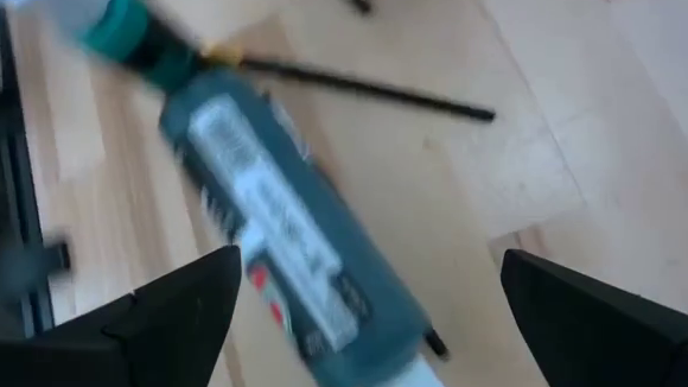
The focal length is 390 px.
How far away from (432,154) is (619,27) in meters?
0.096

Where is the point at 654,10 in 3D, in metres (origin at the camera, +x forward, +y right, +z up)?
(0.166, 0.132, 0.078)

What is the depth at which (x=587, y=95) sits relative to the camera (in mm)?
166

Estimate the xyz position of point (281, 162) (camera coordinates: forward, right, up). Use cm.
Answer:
(14.5, -2.4, 1.2)

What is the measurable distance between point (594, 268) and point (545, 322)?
0.281 ft

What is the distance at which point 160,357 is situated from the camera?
67 mm

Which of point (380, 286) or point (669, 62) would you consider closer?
point (380, 286)

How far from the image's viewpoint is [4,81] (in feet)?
0.778

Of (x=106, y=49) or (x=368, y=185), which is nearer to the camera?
(x=106, y=49)

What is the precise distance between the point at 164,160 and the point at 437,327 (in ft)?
0.541

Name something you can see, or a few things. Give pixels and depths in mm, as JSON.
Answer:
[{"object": "thin dark brush", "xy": [367, 86], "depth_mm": 188}]

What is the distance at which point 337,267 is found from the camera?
0.429ft

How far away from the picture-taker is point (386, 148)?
0.182 meters

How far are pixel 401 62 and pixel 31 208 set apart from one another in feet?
0.762

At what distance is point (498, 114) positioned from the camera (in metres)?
0.173

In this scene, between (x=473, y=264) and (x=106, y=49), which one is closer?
(x=106, y=49)

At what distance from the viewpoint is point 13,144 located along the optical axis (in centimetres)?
23.7

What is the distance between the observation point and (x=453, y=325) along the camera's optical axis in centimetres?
16.3
